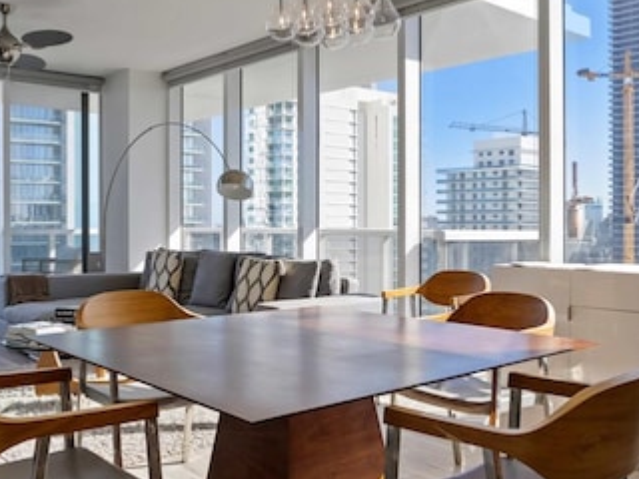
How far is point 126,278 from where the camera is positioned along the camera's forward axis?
621 centimetres

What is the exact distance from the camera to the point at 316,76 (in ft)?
18.1

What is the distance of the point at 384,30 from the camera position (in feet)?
8.56

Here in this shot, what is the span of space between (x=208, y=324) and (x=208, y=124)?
14.9 ft

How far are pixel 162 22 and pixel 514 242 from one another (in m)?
3.10

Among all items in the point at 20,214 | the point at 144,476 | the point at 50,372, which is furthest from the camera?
the point at 20,214

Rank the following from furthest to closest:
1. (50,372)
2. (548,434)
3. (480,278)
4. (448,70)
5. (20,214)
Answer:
(20,214)
(448,70)
(480,278)
(50,372)
(548,434)

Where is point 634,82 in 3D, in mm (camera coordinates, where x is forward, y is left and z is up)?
(3693, -1638, 819)

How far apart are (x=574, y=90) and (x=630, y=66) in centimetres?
31

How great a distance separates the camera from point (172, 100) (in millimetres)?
7134

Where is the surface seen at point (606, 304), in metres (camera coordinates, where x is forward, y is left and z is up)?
(3.20, -1.29, -0.29)

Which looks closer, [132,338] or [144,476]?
[132,338]

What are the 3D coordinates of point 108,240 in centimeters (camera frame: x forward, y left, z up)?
(718, 220, -1)

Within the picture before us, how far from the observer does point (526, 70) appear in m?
4.10

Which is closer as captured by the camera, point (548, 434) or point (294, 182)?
point (548, 434)

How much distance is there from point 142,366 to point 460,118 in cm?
330

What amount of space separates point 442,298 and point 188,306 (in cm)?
245

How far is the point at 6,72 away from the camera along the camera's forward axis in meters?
6.42

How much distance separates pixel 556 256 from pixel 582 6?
138 cm

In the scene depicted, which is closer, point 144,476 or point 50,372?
point 50,372

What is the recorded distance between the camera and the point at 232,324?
2469 millimetres

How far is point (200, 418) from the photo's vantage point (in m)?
3.79

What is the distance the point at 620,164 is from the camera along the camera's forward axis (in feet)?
12.2
